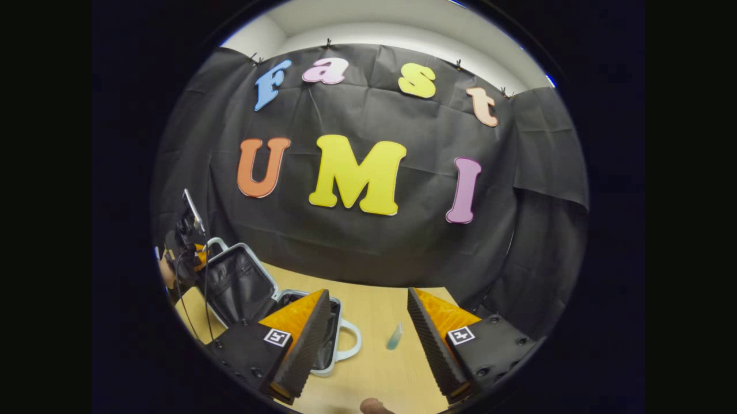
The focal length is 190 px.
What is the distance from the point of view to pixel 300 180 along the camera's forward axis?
2.538 feet

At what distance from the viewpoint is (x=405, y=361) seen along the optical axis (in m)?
0.417

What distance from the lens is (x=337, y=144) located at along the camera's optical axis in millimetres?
723

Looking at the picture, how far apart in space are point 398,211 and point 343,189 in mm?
247

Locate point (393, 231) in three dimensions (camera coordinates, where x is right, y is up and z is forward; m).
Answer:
(0.122, -0.031, 0.788)

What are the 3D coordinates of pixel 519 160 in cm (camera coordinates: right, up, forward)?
(91.6, 43.5, 77.8)

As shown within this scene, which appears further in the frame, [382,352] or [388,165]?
[388,165]

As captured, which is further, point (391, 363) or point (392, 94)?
point (392, 94)

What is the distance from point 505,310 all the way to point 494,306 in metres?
0.095

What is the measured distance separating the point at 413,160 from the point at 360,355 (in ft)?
2.722

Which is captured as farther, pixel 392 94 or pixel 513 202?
pixel 513 202

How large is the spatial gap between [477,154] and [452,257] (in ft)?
1.910

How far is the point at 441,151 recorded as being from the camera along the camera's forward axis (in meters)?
0.717

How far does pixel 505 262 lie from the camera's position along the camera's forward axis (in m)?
0.919

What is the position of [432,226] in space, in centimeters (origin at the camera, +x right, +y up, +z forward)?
(29.3, -0.9, 78.6)

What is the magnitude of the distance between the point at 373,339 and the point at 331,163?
2.540 ft

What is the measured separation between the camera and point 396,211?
2.531 feet

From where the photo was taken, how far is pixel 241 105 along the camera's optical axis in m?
0.704

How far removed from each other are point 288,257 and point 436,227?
722 mm

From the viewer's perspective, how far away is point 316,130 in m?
0.719

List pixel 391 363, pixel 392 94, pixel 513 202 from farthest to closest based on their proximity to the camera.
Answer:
pixel 513 202, pixel 392 94, pixel 391 363

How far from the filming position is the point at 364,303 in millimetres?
712

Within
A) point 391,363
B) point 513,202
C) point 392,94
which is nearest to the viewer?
point 391,363
